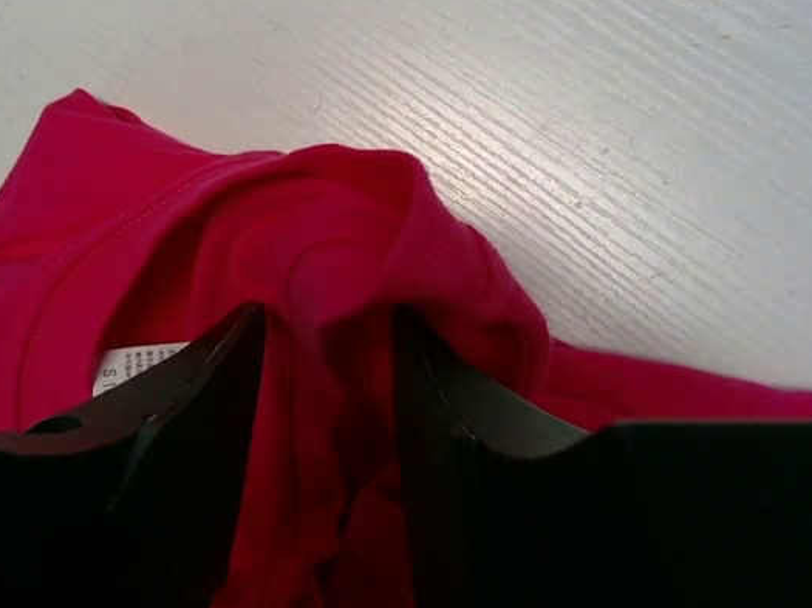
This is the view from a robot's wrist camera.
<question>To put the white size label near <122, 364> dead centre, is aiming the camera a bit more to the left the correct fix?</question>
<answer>Yes.</answer>
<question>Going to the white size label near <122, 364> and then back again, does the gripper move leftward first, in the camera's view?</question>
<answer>Yes.</answer>
